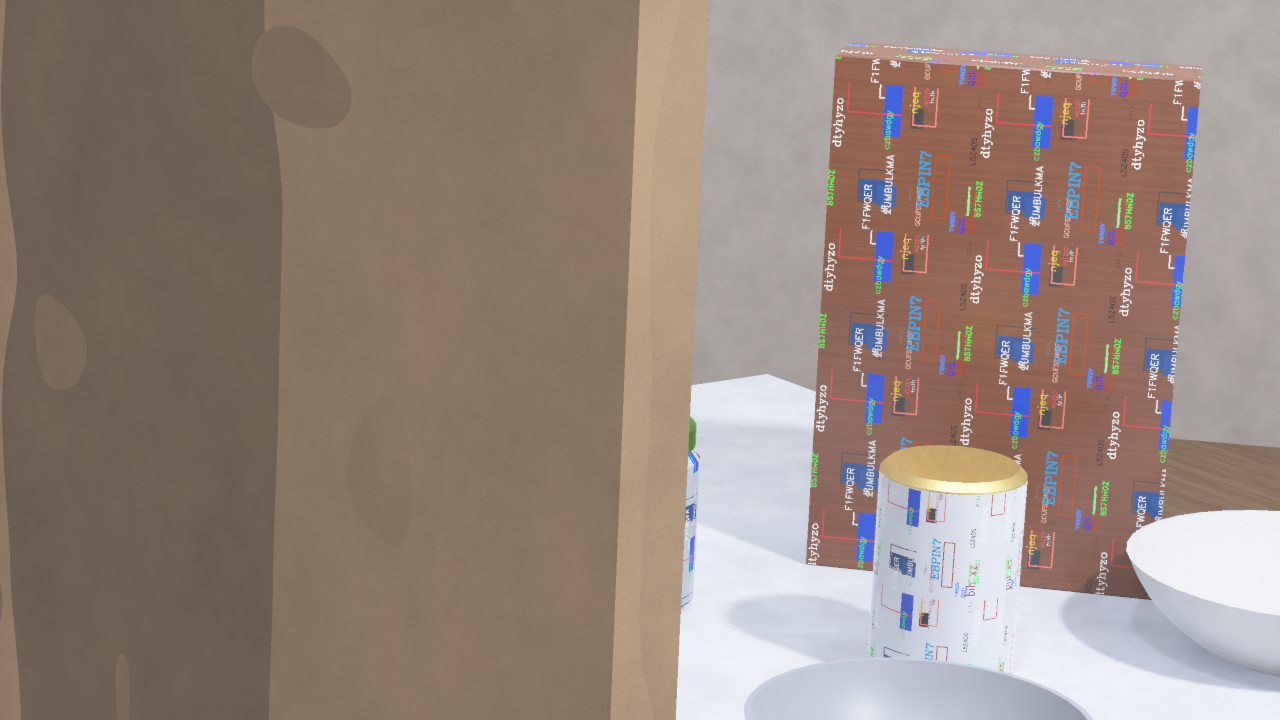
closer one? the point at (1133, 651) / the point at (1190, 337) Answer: point at (1133, 651)
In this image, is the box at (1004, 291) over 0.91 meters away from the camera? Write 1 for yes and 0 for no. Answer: 1
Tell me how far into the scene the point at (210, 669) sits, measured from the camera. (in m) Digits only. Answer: 0.87
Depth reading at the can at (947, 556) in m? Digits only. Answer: 1.43
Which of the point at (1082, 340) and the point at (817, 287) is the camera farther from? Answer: point at (817, 287)
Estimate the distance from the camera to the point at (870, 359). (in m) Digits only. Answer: 1.60
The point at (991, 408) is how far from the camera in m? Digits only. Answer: 1.59
